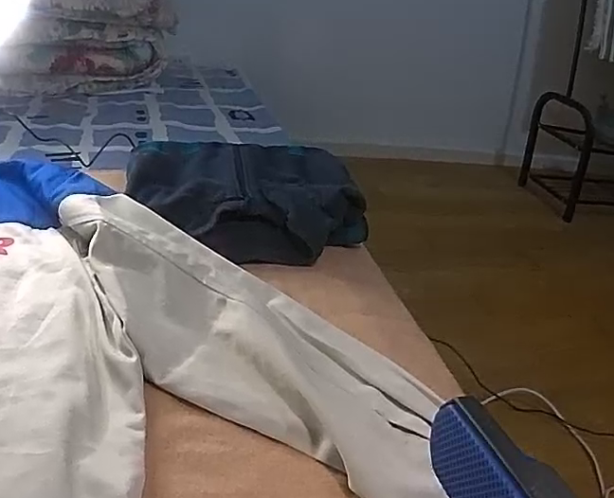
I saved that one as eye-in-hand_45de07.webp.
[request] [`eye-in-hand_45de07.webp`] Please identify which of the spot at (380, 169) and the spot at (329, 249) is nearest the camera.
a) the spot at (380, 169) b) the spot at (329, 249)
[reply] b
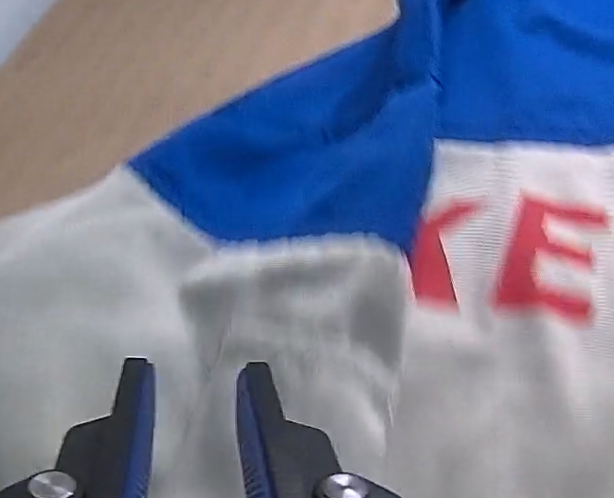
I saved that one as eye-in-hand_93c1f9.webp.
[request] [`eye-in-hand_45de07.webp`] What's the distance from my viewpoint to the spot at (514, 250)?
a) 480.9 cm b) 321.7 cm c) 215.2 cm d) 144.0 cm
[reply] d
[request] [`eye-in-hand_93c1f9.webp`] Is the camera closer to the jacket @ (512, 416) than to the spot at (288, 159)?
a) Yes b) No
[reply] a
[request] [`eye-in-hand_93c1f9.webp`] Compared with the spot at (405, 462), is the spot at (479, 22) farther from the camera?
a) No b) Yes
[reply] b
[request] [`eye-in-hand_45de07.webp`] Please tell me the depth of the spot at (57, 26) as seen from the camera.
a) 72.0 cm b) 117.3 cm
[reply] b
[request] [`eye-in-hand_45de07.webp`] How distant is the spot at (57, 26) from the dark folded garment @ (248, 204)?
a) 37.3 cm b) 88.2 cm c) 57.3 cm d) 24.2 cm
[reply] b
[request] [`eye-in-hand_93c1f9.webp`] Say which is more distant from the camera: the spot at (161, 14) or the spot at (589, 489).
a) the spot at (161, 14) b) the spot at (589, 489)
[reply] a
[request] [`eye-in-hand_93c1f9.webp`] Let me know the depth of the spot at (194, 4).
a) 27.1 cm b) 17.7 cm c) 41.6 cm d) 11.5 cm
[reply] c
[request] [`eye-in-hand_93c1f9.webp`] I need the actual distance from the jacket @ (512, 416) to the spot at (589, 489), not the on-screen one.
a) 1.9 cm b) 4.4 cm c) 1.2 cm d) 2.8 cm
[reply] b
